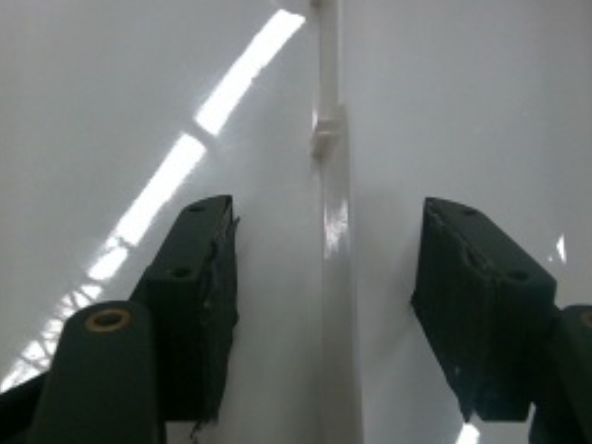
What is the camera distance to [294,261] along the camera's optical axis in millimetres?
114

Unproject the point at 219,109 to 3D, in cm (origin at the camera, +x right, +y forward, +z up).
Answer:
(-1.8, 11.9, 2.6)

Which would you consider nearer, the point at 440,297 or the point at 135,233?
the point at 440,297

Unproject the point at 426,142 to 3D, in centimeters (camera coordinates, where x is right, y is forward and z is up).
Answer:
(3.1, 12.2, 1.9)

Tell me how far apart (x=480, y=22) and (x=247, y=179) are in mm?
72

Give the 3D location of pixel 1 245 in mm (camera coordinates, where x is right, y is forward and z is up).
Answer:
(-63, 108, -5)

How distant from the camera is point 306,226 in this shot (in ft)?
0.379

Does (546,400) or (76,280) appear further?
(76,280)

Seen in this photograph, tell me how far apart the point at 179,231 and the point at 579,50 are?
11.2 cm

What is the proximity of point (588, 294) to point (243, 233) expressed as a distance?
0.082 metres

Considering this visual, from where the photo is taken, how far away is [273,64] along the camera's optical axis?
122 millimetres

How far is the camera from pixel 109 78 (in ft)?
0.386

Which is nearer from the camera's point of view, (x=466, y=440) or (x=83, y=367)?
(x=83, y=367)

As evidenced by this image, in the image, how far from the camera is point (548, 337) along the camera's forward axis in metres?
0.072

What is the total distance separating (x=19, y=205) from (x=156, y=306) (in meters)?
0.056

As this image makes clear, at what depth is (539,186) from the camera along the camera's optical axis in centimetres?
12.3

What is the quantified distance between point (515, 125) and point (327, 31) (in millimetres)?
51

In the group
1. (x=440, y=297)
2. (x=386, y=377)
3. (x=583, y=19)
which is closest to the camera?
(x=440, y=297)

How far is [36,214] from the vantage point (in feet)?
0.361

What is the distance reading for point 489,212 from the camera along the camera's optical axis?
120 mm

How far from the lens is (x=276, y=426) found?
0.106 m

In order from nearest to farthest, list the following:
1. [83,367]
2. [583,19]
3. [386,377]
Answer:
[83,367] < [386,377] < [583,19]

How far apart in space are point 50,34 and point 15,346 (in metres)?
0.070
